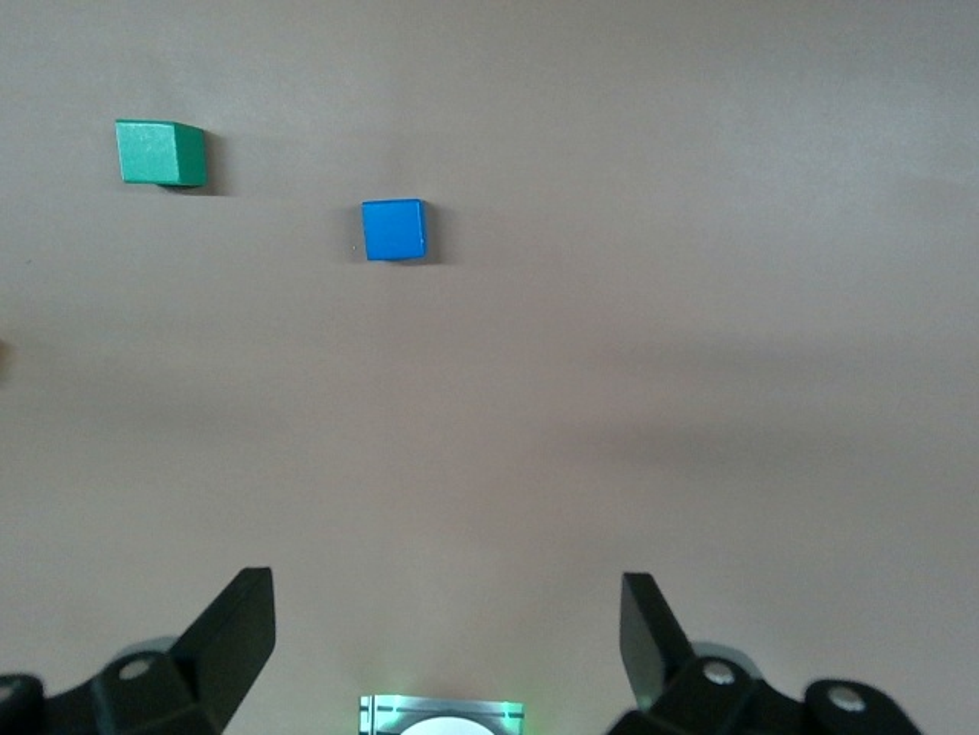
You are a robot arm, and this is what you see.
- Estimate the camera's range to the blue block. In mm, please. Digits only.
= 514
- My camera shows the blue block; should I move up or down in this frame to point straight at it?
= up
- In the left-right direction, how far is the blue block from the fingers in mm? Digits only. Use signs: + is right.
= -71
